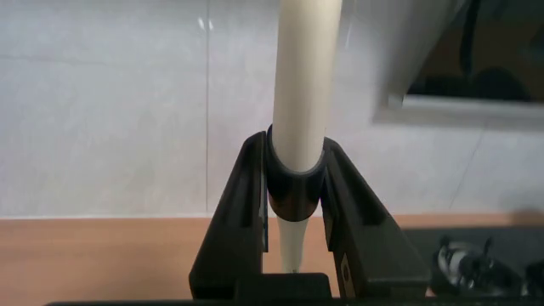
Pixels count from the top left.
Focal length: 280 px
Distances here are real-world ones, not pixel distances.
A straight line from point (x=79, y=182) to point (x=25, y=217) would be seventeen centimetres long.
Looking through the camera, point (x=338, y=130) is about sixty-six centimetres away.
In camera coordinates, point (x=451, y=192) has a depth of eighty-one centimetres.
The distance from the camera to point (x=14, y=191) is sixty-three centimetres.
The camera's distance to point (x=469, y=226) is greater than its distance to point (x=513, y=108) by twenty-two centimetres.
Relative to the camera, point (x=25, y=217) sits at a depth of sixty-five centimetres.
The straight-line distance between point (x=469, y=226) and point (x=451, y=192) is thirteen centimetres.
